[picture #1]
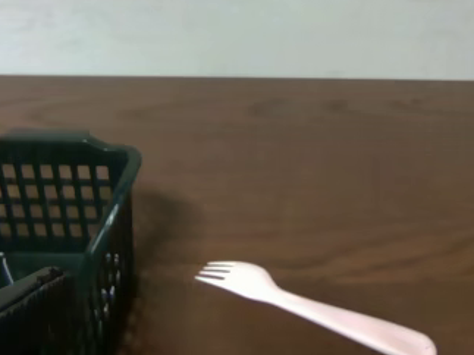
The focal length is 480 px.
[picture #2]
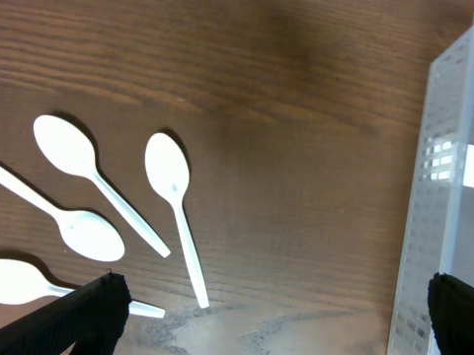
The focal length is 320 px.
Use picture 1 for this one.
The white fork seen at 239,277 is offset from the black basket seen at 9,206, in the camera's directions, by 153 millimetres right, 49 millimetres down and 7 millimetres forward.
